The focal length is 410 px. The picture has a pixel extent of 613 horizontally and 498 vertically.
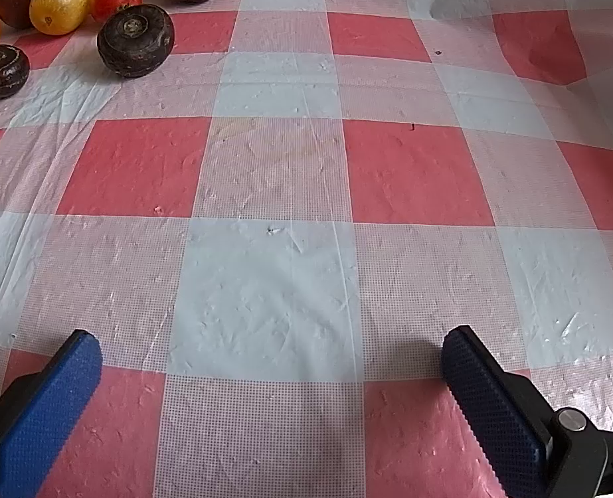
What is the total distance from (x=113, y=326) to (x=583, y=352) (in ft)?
0.528

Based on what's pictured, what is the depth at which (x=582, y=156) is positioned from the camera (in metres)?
0.174

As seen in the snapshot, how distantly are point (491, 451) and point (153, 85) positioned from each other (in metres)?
0.203

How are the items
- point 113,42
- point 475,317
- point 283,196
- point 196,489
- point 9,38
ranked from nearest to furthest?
point 196,489 → point 475,317 → point 283,196 → point 113,42 → point 9,38

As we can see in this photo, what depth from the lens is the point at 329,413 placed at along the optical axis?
109 mm

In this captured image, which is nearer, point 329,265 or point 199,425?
point 199,425

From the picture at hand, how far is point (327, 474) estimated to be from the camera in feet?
0.327

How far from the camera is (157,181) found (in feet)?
0.489

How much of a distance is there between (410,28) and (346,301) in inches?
7.50

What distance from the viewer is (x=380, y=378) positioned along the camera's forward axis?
0.115m

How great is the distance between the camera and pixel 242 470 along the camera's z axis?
9.9cm

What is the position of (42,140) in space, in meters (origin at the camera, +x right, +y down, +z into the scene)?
(-0.124, -0.050, 0.159)

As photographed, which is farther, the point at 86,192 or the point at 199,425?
the point at 86,192

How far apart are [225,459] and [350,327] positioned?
0.176 ft

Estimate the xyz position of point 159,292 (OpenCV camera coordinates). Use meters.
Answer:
(-0.047, 0.014, 0.125)

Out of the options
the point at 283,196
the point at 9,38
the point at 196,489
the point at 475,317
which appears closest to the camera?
the point at 196,489

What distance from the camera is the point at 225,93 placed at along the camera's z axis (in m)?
0.180

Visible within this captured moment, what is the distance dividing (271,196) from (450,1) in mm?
202

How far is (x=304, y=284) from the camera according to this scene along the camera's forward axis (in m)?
0.130

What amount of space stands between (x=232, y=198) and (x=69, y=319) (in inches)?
2.84

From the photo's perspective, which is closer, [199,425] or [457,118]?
[199,425]

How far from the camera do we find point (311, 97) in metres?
0.180

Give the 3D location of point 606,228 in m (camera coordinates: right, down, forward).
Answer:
(0.137, -0.006, 0.150)
